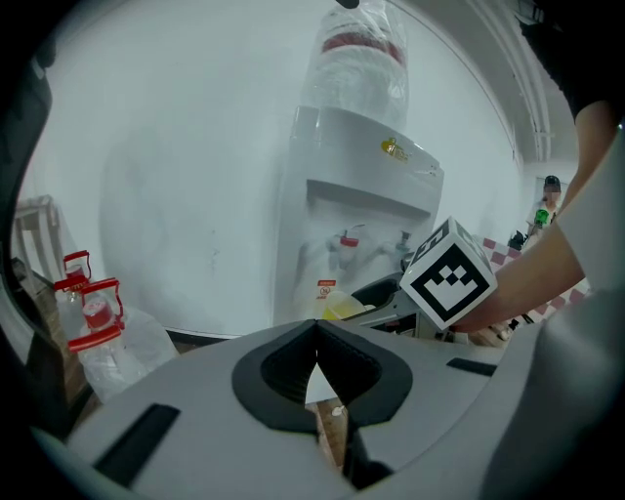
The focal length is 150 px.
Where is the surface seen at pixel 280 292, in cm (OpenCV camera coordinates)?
(-4.9, 6.3, 20.9)

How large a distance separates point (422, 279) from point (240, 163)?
1.588 feet

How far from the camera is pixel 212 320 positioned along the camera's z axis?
51.4cm

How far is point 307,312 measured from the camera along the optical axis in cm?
26.3

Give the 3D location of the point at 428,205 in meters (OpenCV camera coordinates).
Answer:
(0.206, -0.080, 0.221)

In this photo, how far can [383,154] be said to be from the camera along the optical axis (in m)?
0.17

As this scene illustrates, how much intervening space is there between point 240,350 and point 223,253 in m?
0.46

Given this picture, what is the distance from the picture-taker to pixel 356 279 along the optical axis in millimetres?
273

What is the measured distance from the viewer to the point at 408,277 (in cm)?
12.0

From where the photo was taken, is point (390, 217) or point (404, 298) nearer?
point (404, 298)

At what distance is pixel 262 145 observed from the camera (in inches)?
14.19

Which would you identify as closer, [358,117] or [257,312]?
[358,117]

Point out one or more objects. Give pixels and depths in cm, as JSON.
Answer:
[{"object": "dispenser", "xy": [361, 204], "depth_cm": 19.8}]

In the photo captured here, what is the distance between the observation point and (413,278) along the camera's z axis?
11.7 cm

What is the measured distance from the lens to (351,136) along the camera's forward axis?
0.505ft

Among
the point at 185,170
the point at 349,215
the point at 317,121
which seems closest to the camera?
the point at 317,121

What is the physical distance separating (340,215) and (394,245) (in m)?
0.12

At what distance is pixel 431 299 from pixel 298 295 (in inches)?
7.46
